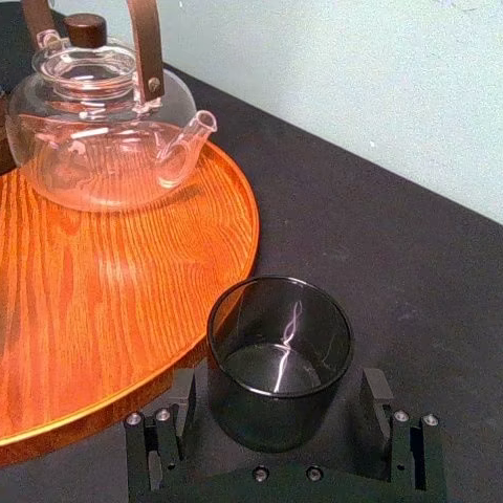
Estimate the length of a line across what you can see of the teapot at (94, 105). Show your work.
Physical size ≈ 13.2 cm
Endpoints: (8, 105), (194, 105)
Size in pixels = 194 − 8 = 186 px
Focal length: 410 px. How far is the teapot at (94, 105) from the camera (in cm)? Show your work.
Depth = focal length × physical size ÷ size in pixels = 410 × 13.2 ÷ 186 = 29.1 cm
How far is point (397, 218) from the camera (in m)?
0.348
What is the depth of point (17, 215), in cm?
31.0
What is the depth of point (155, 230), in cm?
30.9
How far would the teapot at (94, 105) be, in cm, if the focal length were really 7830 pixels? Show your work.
Depth = focal length × physical size ÷ size in pixels = 7830 × 13.2 ÷ 186 = 555.7 cm
